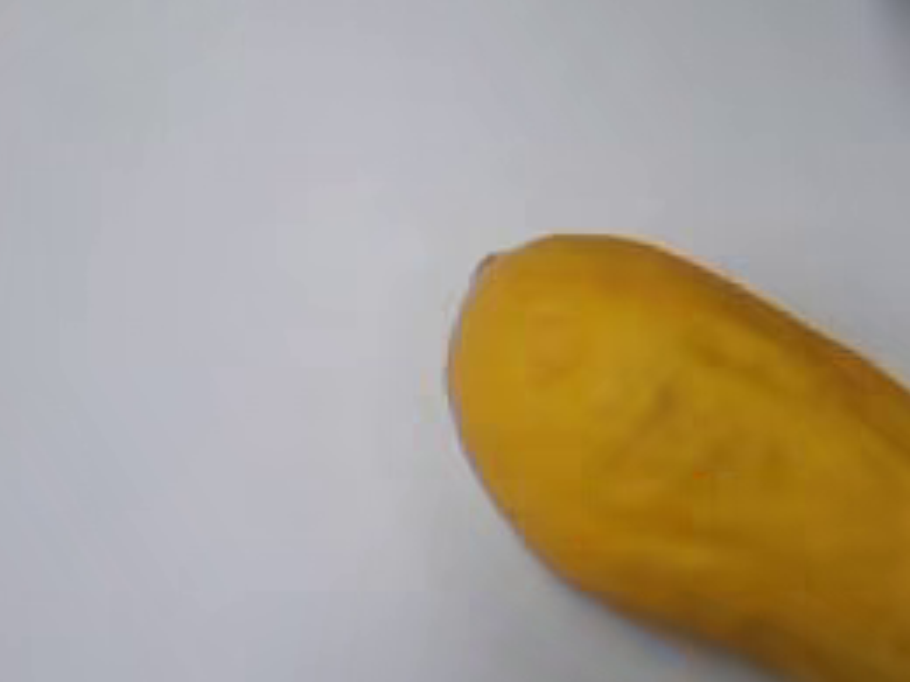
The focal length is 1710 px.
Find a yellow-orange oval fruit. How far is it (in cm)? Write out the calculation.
Location: (698, 456)
Edges: (673, 628), (818, 337)
Size in the image = √((818 − 673)² + (628 − 337)²) = 325 px
Real size ≈ 5.8 cm
Distance = focal length × real size / size in the image = 1710 × 5.8 / 325 = 30.5 cm
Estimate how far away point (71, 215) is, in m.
0.35
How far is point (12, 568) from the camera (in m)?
0.35
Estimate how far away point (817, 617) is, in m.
0.29
